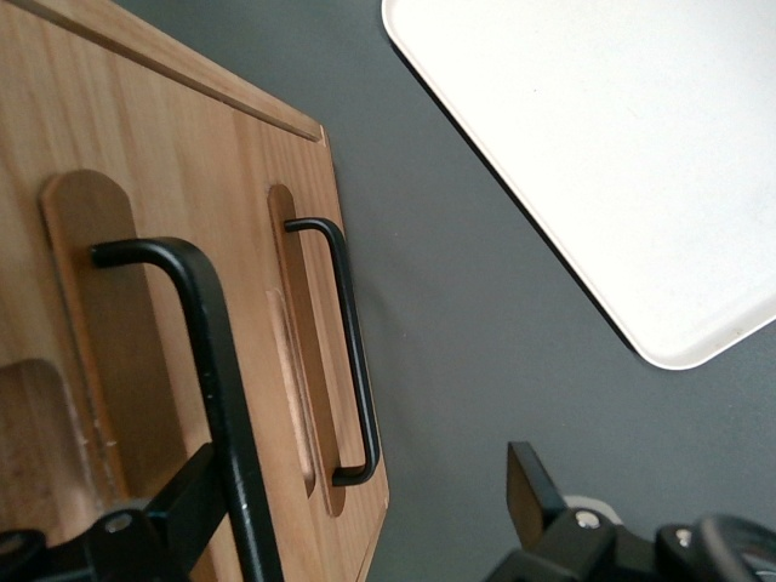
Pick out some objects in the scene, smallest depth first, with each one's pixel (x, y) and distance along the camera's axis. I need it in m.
- wooden cabinet: [98, 411], 0.129 m
- white tray: [639, 136], 0.350 m

